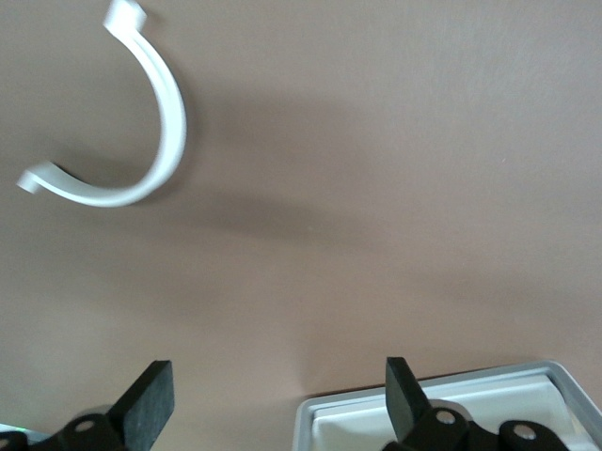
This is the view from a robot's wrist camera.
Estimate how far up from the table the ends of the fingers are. roughly 18.6 centimetres
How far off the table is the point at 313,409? roughly 1.8 centimetres
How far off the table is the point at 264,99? roughly 0.0 centimetres
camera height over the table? roughly 30.9 centimetres
